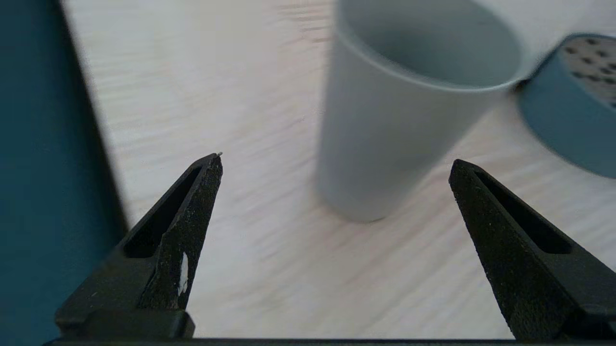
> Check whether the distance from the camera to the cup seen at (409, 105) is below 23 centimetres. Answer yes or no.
Yes.
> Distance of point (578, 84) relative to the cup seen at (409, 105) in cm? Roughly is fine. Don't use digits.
Twenty-two centimetres.
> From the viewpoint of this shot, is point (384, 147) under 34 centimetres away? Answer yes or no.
Yes.
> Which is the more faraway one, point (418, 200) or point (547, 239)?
Point (418, 200).
